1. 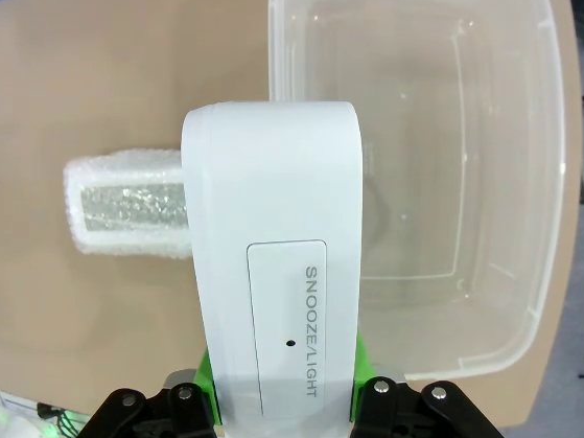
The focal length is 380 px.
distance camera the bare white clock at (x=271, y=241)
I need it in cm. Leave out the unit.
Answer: 9.3
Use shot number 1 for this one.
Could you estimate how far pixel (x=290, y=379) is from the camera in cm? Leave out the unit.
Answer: 10.8
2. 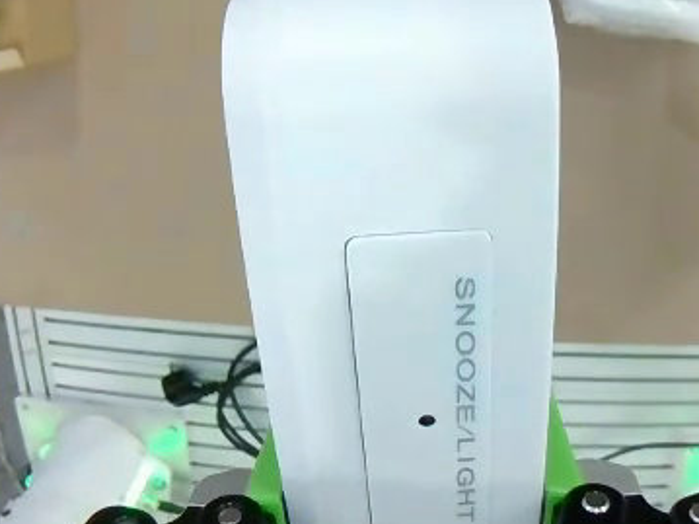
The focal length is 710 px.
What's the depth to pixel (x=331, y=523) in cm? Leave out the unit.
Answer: 11.5
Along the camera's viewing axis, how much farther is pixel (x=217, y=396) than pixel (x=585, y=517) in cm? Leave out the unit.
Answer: 70.5
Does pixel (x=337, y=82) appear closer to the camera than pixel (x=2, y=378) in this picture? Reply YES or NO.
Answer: YES.
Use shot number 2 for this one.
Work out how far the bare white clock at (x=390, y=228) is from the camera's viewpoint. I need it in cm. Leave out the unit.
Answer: 9.3
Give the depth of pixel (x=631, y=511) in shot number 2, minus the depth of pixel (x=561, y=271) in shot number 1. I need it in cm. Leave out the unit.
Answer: -24.7
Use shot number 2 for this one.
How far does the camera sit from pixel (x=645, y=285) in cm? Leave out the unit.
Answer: 57.0
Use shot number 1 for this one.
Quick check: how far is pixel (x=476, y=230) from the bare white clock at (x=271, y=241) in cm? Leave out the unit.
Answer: 31.4
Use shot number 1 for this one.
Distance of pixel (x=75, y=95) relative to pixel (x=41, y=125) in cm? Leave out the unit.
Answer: 6.1
